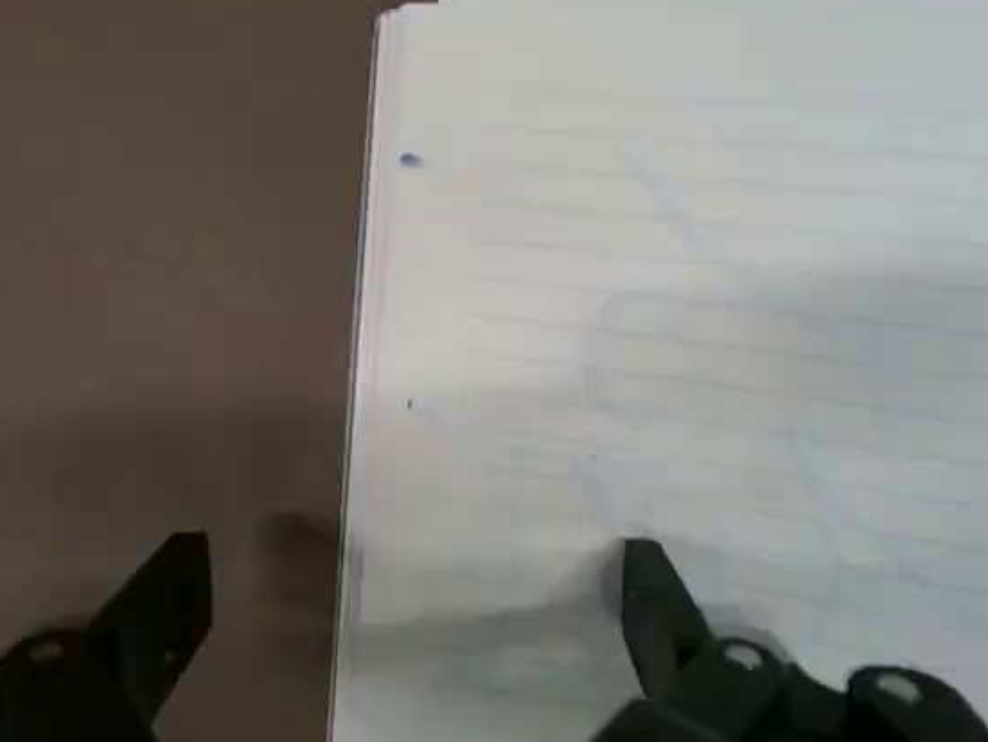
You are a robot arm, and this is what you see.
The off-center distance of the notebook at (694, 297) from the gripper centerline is 2.2in to the right.
